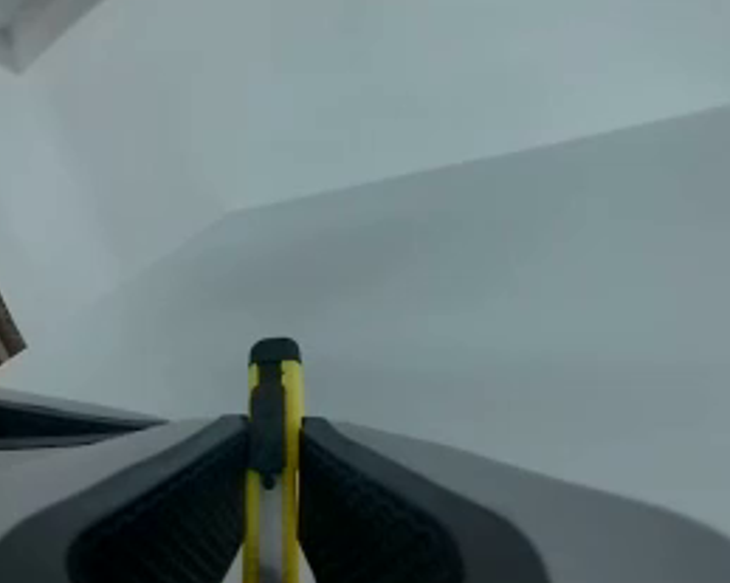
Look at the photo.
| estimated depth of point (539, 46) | 0.563 meters |
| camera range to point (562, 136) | 0.626 meters |
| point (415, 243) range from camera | 0.477 meters |
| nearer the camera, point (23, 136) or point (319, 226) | point (319, 226) |
